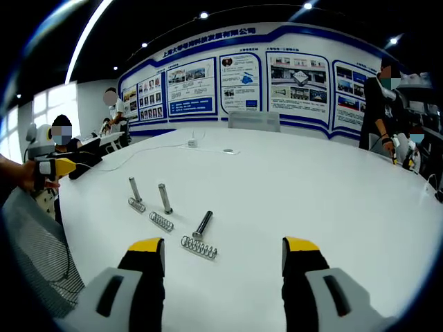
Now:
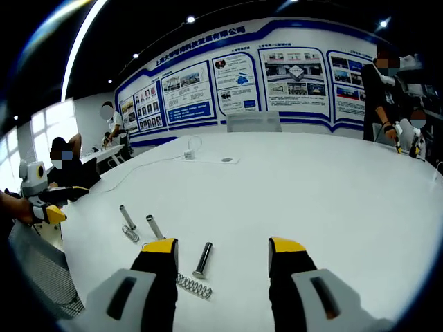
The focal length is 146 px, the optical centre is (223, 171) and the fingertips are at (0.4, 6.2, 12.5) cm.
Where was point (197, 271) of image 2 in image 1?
[197, 232]
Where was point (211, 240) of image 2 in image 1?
[212, 211]
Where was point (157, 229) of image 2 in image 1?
[166, 198]
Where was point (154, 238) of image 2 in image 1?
[160, 210]
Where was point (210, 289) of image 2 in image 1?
[215, 250]
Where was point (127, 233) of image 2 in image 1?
[132, 204]
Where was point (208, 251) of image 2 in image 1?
[209, 217]
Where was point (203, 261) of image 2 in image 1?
[203, 224]
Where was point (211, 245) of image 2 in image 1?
[212, 214]
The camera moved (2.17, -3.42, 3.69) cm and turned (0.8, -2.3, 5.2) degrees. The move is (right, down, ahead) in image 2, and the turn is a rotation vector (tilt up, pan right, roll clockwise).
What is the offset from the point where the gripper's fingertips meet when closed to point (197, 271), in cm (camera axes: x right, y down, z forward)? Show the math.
In image 1: (197, 232)
Lens distortion: too large to triangulate
Depth ≈ 15.3 cm
Right of the camera ≈ -3.4 cm
Down from the camera ≈ 12.8 cm
Offset = (right, down, depth) - fingertips = (-3.4, 12.8, 15.3) - (0.4, 6.2, 12.5) = (-3.8, 6.6, 2.8) cm
Between the fingers? no
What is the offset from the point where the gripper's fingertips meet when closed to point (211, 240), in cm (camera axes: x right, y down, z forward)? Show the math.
In image 1: (212, 211)
Lens distortion: too large to triangulate
Depth ≈ 21.7 cm
Right of the camera ≈ -2.0 cm
Down from the camera ≈ 11.1 cm
Offset = (right, down, depth) - fingertips = (-2.0, 11.1, 21.7) - (0.4, 6.2, 12.5) = (-2.4, 4.9, 9.2) cm
Between the fingers? no
